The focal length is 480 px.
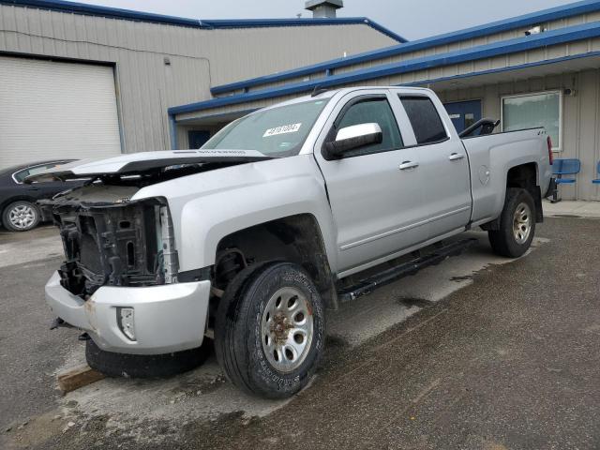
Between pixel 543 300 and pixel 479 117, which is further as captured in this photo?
pixel 479 117

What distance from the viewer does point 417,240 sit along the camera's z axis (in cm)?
441

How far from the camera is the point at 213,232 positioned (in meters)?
2.76

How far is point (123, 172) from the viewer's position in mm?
2814

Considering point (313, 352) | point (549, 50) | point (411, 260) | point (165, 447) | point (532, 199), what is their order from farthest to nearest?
point (549, 50) → point (532, 199) → point (411, 260) → point (313, 352) → point (165, 447)

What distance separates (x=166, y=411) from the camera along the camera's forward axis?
3.08m

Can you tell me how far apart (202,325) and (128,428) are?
82cm

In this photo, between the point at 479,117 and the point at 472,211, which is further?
the point at 479,117

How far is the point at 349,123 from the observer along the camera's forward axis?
4023mm

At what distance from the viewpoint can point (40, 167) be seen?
38.5 ft

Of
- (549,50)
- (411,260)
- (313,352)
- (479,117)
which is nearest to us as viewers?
(313,352)

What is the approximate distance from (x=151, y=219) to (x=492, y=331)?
2.86 meters

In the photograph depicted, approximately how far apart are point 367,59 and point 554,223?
8.06 meters

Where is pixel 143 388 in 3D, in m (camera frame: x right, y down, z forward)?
(-1.11, 1.16, 3.43)

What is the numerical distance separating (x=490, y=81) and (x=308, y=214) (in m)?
9.39

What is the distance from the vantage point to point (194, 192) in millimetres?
2781

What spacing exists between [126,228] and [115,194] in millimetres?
285

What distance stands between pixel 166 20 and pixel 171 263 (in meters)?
17.7

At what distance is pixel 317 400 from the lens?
10.0ft

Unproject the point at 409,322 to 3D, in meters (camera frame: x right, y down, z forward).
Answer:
(0.96, 0.87, 4.27)

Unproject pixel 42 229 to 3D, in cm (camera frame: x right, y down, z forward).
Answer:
(-629, 10, 1183)

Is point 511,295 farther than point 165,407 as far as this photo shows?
Yes

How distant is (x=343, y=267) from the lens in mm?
3680
